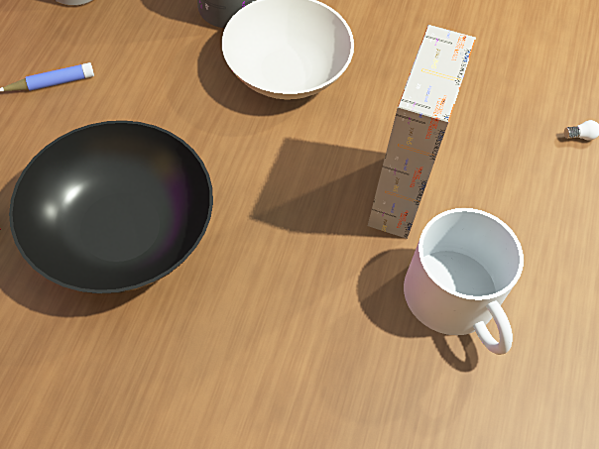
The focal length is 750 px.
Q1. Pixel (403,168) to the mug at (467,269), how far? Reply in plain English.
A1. It comes to 13.5 cm.

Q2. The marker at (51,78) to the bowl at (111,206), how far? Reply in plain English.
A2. It comes to 17.4 cm.

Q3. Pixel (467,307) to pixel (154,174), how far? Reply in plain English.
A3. It comes to 32.5 cm.

